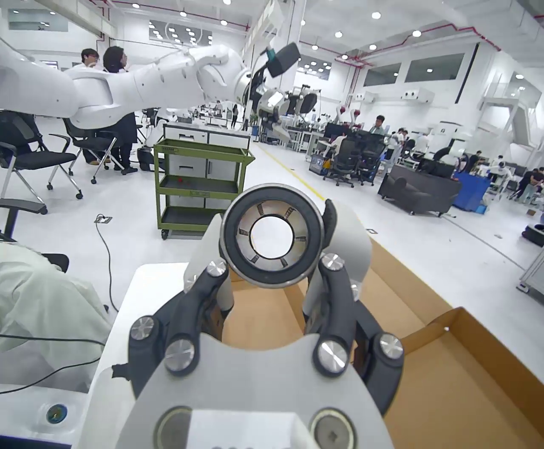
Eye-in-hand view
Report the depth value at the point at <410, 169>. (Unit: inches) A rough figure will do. 133
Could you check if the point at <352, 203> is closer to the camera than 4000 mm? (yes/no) yes
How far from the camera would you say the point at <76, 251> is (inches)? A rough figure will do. 56
